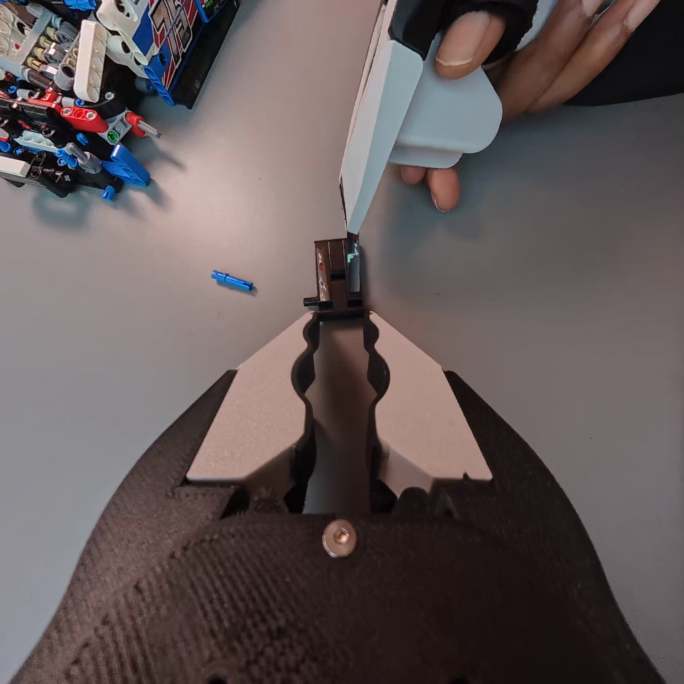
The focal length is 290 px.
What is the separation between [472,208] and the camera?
0.166m

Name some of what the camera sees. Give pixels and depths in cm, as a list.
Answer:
- loose blue pin (232, 281): 16.1 cm
- small black assembly (335, 275): 15.6 cm
- thin black sticker-printed panel (353, 246): 15.6 cm
- grey counter (555, 333): 14.7 cm
- partly built model (74, 92): 17.3 cm

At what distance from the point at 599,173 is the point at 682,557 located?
0.193 metres

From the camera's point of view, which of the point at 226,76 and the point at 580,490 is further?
the point at 226,76

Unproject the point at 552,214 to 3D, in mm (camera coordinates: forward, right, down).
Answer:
(161, 118, -71)

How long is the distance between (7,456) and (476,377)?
251 mm

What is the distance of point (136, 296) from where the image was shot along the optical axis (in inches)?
6.65

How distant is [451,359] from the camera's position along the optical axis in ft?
0.487

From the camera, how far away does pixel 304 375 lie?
0.104m

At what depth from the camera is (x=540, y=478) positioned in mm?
64

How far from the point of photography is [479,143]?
0.409 ft

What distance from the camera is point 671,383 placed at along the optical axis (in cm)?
13.8

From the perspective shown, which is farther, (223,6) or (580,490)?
(223,6)

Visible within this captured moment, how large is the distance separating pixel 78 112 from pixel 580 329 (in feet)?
0.994

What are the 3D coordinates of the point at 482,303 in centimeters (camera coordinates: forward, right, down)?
(15.4, 7.5, -2.1)

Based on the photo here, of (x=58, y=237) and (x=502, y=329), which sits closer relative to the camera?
(x=502, y=329)

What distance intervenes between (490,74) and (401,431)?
0.583 feet

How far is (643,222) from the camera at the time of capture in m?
0.156
